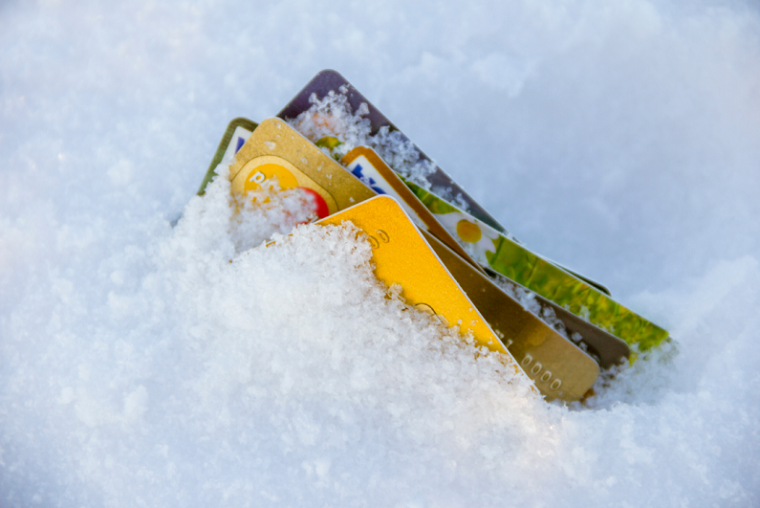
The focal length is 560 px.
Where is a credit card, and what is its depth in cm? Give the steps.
Position in the image: (380, 121)
Opposite edges: (309, 84), (607, 294)
Apparent span = √((607 − 309)² + (294 − 84)²) = 365 px
Physical span ≈ 8.4 cm
Depth = focal length × physical span ÷ apparent span = 560 × 8.4 ÷ 365 = 12.9 cm
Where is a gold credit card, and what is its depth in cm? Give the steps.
Position in the image: (416, 269)
Opposite edges: (357, 206), (523, 374)
Apparent span = √((523 − 357)² + (374 − 206)²) = 236 px
Physical span ≈ 4.6 cm
Depth = focal length × physical span ÷ apparent span = 560 × 4.6 ÷ 236 = 10.9 cm
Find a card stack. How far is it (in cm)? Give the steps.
Position in the image: (440, 247)
Opposite edges: (233, 121), (623, 362)
Apparent span = √((623 − 233)² + (362 − 121)²) = 458 px
Physical span ≈ 9.7 cm
Depth = focal length × physical span ÷ apparent span = 560 × 9.7 ÷ 458 = 11.9 cm
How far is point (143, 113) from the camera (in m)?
0.136
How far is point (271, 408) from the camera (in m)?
0.106
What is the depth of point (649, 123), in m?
0.142
